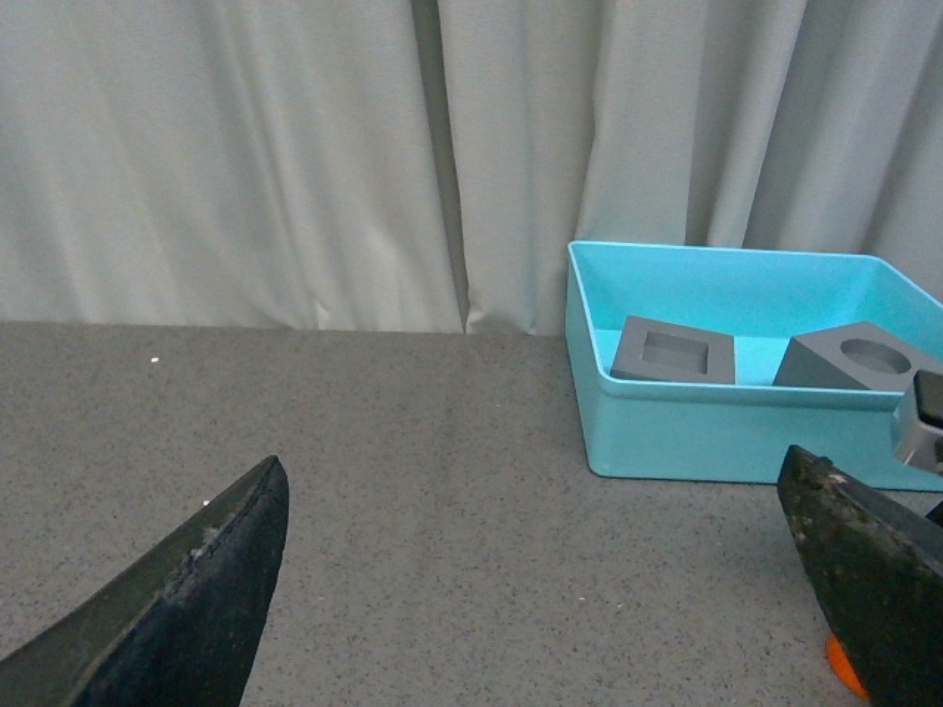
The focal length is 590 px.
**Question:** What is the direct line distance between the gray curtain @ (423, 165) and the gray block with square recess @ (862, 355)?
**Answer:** 16.4 in.

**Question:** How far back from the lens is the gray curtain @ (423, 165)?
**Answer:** 21.2 in.

